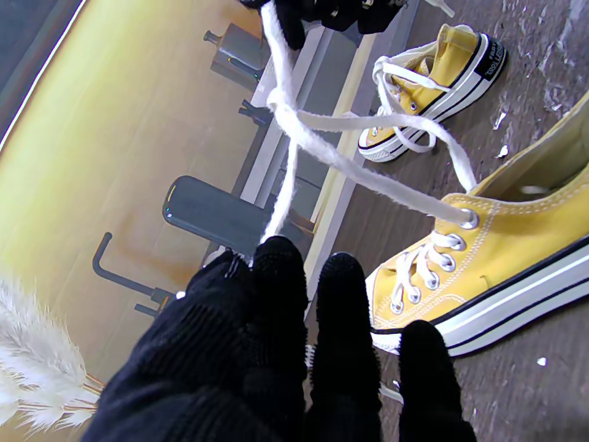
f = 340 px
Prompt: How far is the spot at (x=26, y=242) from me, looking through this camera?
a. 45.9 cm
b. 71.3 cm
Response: a. 45.9 cm

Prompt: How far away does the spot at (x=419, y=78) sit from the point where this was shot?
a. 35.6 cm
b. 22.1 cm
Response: a. 35.6 cm

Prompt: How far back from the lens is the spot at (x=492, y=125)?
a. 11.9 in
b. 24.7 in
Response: a. 11.9 in

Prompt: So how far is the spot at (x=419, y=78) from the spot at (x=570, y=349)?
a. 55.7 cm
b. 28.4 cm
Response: b. 28.4 cm

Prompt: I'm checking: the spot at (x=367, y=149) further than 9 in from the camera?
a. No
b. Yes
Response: b. Yes

